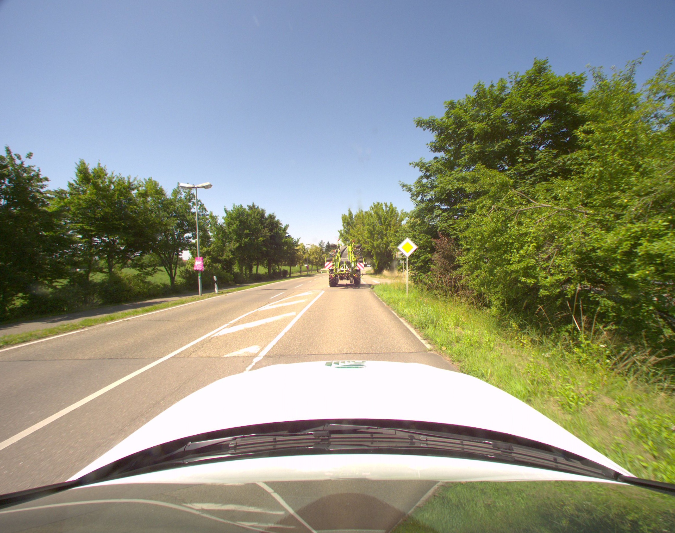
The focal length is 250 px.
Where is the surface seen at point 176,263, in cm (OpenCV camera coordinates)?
(-1476, -13, 2246)

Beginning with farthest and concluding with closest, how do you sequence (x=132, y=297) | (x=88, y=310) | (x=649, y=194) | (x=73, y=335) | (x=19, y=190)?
(x=132, y=297) > (x=88, y=310) > (x=19, y=190) > (x=73, y=335) > (x=649, y=194)

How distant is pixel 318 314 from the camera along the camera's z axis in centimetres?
794

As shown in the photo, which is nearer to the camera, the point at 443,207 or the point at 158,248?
the point at 443,207

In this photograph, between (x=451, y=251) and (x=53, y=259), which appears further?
(x=53, y=259)

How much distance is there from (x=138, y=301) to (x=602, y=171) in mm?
20406

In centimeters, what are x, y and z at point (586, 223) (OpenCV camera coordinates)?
(398, -68, 412)

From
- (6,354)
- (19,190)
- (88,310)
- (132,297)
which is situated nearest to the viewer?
(6,354)

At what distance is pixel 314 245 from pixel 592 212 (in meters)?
75.1

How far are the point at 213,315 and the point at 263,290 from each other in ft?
28.8

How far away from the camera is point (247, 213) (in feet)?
107

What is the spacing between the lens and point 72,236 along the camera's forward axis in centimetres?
1627

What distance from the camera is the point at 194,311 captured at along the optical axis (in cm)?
909

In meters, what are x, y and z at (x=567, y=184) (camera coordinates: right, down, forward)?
(4.22, -1.49, 4.75)

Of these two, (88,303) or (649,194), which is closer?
(649,194)

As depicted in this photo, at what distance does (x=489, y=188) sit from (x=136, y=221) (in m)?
19.5

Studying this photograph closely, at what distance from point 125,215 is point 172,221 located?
4.51 meters

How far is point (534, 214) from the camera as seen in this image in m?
4.66

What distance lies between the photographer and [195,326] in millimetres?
6780

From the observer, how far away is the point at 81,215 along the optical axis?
15340mm

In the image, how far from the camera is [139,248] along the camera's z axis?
16.9 meters

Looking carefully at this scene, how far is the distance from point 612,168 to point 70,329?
1153 centimetres

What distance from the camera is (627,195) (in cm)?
299
